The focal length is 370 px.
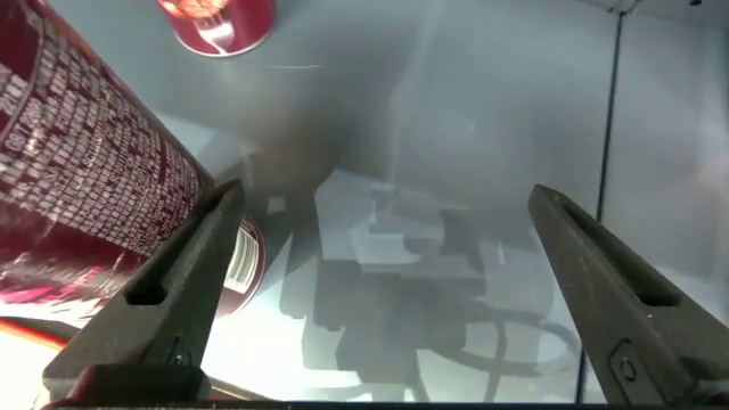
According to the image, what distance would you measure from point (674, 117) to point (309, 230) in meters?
0.234

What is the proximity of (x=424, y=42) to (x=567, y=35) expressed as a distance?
0.098m

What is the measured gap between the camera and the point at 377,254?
0.631ft

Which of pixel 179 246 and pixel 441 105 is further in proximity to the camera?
pixel 441 105

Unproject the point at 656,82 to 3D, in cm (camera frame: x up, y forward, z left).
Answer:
(7.9, 23.8, -19.0)

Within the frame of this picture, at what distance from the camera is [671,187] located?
211 mm

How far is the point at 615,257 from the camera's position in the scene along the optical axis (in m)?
0.088

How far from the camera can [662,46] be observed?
9.40 inches

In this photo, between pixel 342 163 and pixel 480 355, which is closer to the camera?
pixel 480 355

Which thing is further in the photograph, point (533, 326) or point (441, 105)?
point (441, 105)

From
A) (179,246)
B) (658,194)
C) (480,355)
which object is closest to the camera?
(179,246)

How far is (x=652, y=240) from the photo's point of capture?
198 mm

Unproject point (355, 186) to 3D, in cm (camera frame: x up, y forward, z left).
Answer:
(1.0, 20.7, 0.4)

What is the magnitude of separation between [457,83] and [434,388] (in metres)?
0.175

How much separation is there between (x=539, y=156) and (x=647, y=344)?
164 mm

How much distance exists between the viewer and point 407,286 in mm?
187

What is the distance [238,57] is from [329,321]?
0.573 ft

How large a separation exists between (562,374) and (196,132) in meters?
0.231

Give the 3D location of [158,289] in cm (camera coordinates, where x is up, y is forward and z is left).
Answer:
(-1.9, 8.0, 4.4)

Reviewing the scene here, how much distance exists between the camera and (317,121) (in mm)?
222

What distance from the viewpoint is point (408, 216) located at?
0.201m

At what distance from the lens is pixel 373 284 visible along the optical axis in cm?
18.7

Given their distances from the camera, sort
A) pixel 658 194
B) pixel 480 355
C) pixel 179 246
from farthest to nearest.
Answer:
1. pixel 658 194
2. pixel 480 355
3. pixel 179 246
